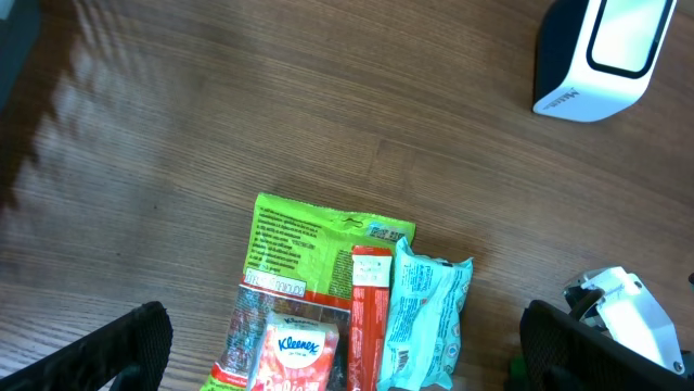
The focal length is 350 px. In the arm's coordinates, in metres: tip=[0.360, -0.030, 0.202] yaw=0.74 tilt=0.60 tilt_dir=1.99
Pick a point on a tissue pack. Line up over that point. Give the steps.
Tissue pack: at (295, 348)
Spot straight below the gripper: (294, 264)
Offset right in the image ≈ 0.000 m
Offset up in the image ≈ -0.054 m
Image right, in the arm's axes = (cos(yaw), sin(yaw)) = (cos(0.74), sin(0.74)) = (0.738, 0.674)
Image up, in the arm's axes = (-sin(yaw), cos(yaw)) = (-0.674, 0.738)
Move = offset right · image right + offset up · image up = 0.000 · (0.738, 0.674) + (-0.054) · (-0.674, 0.738) = (0.036, -0.040) m
Target = tip + move = (0.360, -0.030) + (0.036, -0.040) = (0.396, -0.070) m
Distance to move = √(0.036² + (-0.040)²) = 0.054 m
Lined up already (within 0.02 m)? 0.054 ≥ 0.02, so no
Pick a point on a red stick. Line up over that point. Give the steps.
Red stick: at (369, 310)
Spot straight below the gripper: (294, 264)
Offset right in the image ≈ 0.060 m
Offset up in the image ≈ -0.036 m
Image right, in the arm's axes = (cos(yaw), sin(yaw)) = (cos(0.74), sin(0.74)) = (0.738, 0.674)
Image up, in the arm's axes = (-sin(yaw), cos(yaw)) = (-0.674, 0.738)
Move = offset right · image right + offset up · image up = 0.060 · (0.738, 0.674) + (-0.036) · (-0.674, 0.738) = (0.069, 0.014) m
Target = tip + move = (0.360, -0.030) + (0.069, 0.014) = (0.429, -0.016) m
Distance to move = √(0.069² + 0.014²) = 0.070 m
Lined up already (within 0.02 m)? 0.070 ≥ 0.02, so no
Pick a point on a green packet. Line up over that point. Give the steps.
Green packet: at (315, 235)
Spot straight below the gripper: (294, 264)
Offset right in the image ≈ 0.016 m
Offset up in the image ≈ 0.023 m
Image right, in the arm's axes = (cos(yaw), sin(yaw)) = (cos(0.74), sin(0.74)) = (0.738, 0.674)
Image up, in the arm's axes = (-sin(yaw), cos(yaw)) = (-0.674, 0.738)
Move = offset right · image right + offset up · image up = 0.016 · (0.738, 0.674) + 0.023 · (-0.674, 0.738) = (-0.004, 0.028) m
Target = tip + move = (0.360, -0.030) + (-0.004, 0.028) = (0.356, -0.002) m
Distance to move = √((-0.004)² + 0.028²) = 0.028 m
Lined up already (within 0.02 m)? 0.028 ≥ 0.02, so no
